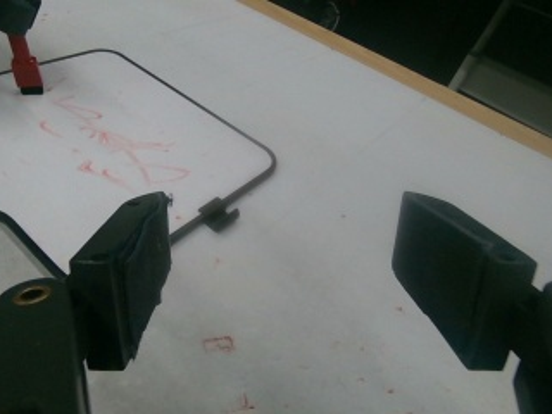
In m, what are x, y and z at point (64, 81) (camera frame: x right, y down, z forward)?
(-0.162, -0.096, 0.276)

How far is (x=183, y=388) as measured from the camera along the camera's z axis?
0.153 m

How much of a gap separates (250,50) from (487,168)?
9.86 inches

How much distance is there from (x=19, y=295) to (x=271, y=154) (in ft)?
0.713

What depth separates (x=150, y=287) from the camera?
8.4 cm

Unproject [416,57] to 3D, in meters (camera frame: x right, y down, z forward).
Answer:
(0.603, -0.643, 1.647)

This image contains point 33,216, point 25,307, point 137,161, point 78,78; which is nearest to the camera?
point 25,307

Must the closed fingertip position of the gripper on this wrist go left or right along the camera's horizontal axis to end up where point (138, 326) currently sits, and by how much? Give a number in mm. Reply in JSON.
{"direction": "left", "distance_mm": 30}

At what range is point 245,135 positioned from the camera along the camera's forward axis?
0.918ft

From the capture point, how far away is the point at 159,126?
10.38 inches

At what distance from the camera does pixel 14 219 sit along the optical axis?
18.5cm

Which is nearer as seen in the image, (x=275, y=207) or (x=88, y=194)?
(x=88, y=194)

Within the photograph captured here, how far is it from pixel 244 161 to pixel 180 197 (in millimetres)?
58

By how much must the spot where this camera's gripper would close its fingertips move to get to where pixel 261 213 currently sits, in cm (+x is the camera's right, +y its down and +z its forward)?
(-1.1, -0.3, 12.0)

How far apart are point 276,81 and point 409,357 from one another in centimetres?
26.4

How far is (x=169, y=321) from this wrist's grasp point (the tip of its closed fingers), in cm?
9.1

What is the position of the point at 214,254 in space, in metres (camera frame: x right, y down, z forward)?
(-0.033, 0.026, 0.203)

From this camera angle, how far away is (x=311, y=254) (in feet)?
0.718

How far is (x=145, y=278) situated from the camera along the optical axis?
8.0 centimetres

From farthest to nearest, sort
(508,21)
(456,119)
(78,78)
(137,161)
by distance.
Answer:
(508,21)
(456,119)
(78,78)
(137,161)

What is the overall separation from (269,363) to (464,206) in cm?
19.6

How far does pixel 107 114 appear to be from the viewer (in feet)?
0.855

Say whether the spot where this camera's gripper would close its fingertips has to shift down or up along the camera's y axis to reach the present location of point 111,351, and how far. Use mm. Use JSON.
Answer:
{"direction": "down", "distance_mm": 21}

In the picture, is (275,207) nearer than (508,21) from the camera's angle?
Yes

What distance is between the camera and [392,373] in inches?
7.08

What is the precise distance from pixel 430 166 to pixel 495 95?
147.1 centimetres

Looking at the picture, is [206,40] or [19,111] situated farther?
[206,40]
